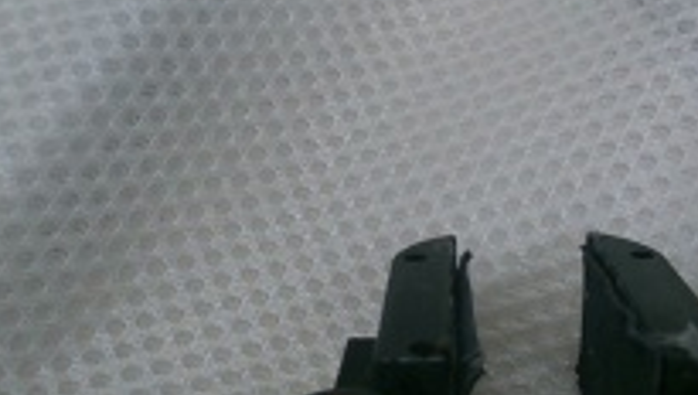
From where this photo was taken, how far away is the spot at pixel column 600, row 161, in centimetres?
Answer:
approximately 13.1cm
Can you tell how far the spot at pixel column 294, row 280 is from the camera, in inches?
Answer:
approximately 5.1in
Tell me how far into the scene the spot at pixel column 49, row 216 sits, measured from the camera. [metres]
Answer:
approximately 0.148m
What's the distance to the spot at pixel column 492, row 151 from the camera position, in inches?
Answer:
approximately 5.5in
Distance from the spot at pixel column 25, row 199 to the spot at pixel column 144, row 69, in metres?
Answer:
approximately 0.033m
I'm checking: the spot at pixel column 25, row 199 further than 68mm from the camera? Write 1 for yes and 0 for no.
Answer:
1
